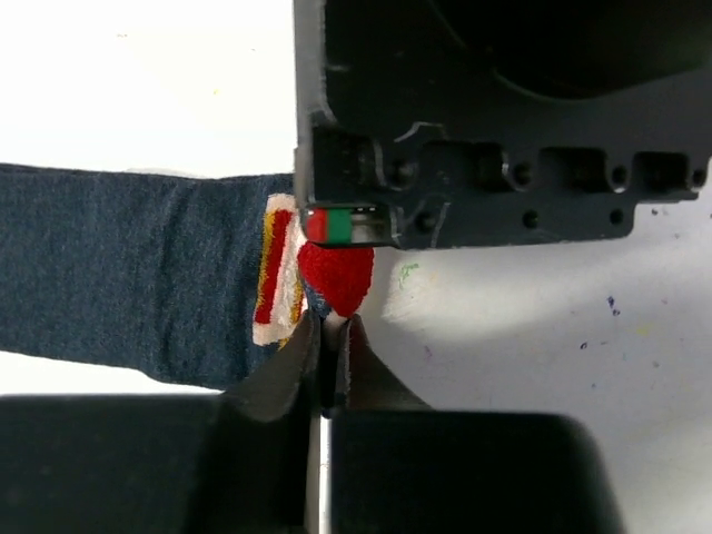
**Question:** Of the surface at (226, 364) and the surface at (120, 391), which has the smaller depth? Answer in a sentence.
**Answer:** Of the surface at (226, 364) and the surface at (120, 391), the one in front from the camera's view is the surface at (226, 364).

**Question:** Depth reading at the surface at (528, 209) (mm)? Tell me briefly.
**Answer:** The surface at (528, 209) is at a depth of 72 mm.

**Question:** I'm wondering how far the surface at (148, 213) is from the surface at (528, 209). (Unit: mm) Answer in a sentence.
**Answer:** The surface at (148, 213) lies at a distance from the surface at (528, 209) of about 147 mm.

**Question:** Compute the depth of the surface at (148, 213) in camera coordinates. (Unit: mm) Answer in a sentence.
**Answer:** The image puts the surface at (148, 213) at a depth of 169 mm.

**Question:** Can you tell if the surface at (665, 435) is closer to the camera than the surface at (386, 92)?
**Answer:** no

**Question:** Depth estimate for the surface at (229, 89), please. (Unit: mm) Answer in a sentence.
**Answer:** The camera sees the surface at (229, 89) at a depth of 177 mm.

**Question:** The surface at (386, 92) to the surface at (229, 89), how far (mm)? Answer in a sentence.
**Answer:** distance from the surface at (386, 92) to the surface at (229, 89) is roughly 144 mm

